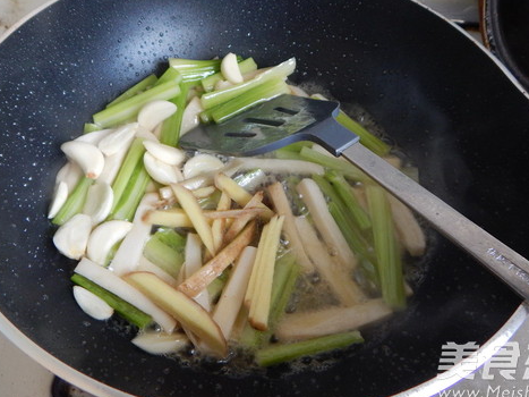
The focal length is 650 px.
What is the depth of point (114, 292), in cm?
33.2
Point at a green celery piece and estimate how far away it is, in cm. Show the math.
Position in the image: (386, 247)
Edges: (373, 183), (397, 309)
Apparent span = √((397 − 373)² + (309 − 183)²) = 128 px
Actual span ≈ 7.1 cm
Depth = focal length × actual span / apparent span = 650 × 7.1 / 128 = 36.1 cm
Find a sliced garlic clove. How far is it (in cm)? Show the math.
Position in the image: (105, 239)
Edges: (88, 258), (124, 221)
Apparent span = √((124 − 88)² + (258 − 221)²) = 52 px
Actual span ≈ 2.7 cm
Depth = focal length × actual span / apparent span = 650 × 2.7 / 52 = 33.8 cm
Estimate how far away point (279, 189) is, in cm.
38.5
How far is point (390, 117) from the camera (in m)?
0.415
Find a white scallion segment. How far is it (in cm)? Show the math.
Position in the image: (125, 292)
Edges: (78, 262), (176, 326)
Apparent span = √((176 − 78)² + (326 − 262)²) = 117 px
Actual span ≈ 6.0 cm
Depth = focal length × actual span / apparent span = 650 × 6.0 / 117 = 33.3 cm
